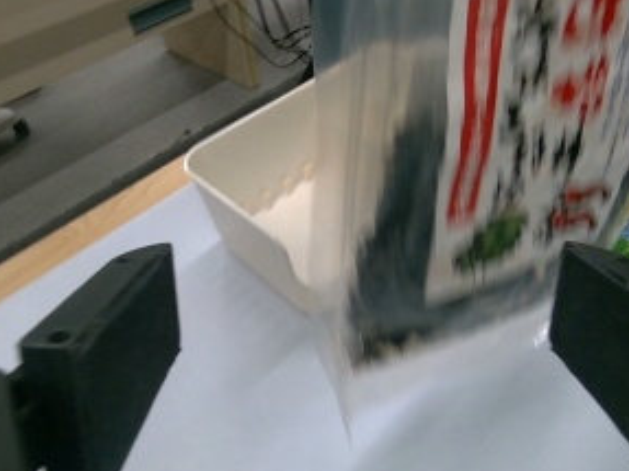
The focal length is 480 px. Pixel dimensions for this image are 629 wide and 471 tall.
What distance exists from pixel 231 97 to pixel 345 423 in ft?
5.21

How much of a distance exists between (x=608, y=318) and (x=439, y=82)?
0.09 meters

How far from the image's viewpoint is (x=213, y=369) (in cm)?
33.6

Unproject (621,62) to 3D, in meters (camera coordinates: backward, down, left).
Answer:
(-0.176, -0.064, -0.114)

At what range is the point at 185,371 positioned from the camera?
336 mm

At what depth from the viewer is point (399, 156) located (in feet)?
0.53

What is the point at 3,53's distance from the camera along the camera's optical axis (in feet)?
3.85

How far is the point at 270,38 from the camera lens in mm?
1814

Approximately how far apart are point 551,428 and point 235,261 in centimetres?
25.8

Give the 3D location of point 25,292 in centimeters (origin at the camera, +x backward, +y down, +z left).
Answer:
(-39.9, 4.8, 24.4)

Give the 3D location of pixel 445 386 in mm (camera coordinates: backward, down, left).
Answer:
(-311, 100, -87)

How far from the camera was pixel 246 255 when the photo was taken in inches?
14.59

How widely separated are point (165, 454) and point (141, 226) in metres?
0.22

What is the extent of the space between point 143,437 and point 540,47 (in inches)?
12.09

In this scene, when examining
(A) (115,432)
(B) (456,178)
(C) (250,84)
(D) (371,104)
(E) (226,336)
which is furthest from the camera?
(C) (250,84)

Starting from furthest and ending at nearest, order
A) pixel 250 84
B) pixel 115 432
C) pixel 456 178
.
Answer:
pixel 250 84 > pixel 456 178 > pixel 115 432

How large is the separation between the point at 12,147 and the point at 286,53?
1.04 meters

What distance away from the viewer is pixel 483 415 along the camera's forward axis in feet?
0.97

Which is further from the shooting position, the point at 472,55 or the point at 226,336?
the point at 226,336

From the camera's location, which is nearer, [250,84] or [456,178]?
[456,178]

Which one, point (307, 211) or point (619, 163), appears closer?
point (619, 163)

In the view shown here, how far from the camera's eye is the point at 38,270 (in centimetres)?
43.9

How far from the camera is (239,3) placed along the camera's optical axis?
1.55m
